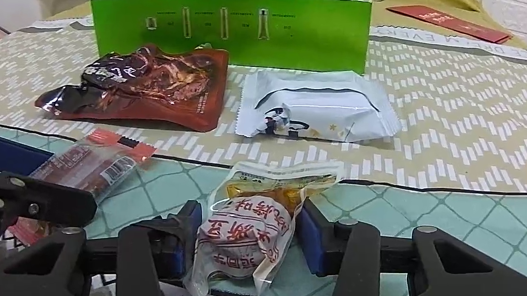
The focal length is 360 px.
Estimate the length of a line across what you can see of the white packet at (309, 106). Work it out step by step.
True size ≈ 10.2 cm
Opposite edges: (240, 106), (391, 107)
Size in the image = sqrt((391 - 240)^2 + (107 - 106)^2) = 151 px
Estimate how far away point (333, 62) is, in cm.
31.8
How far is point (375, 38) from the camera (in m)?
0.420
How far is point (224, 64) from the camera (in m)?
0.306
